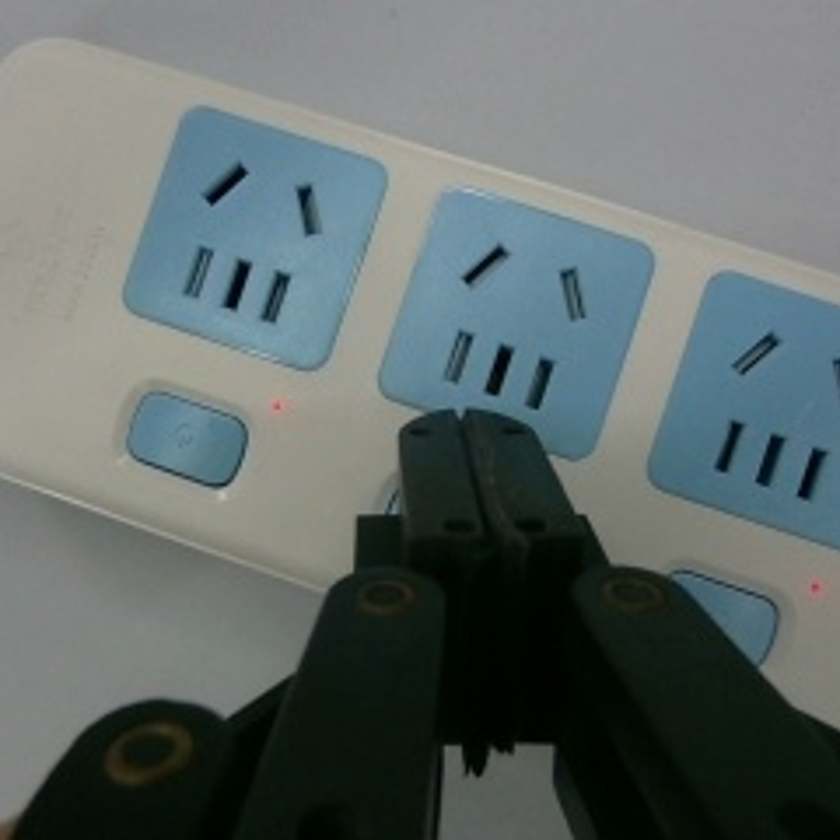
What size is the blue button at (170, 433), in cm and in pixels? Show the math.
True span ≈ 1.9 cm
Opposite edges: (131, 420), (244, 458)
Apparent span = √((244 − 131)² + (458 − 420)²) = 119 px
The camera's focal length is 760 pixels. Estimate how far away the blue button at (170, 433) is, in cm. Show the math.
Depth = focal length × true span ÷ apparent span = 760 × 1.9 ÷ 119 = 12.1 cm
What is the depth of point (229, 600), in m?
0.145
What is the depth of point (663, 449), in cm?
11.2
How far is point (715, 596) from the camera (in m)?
0.112
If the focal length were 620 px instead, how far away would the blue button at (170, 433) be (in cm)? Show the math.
Depth = focal length × true span ÷ apparent span = 620 × 1.9 ÷ 119 = 9.9 cm
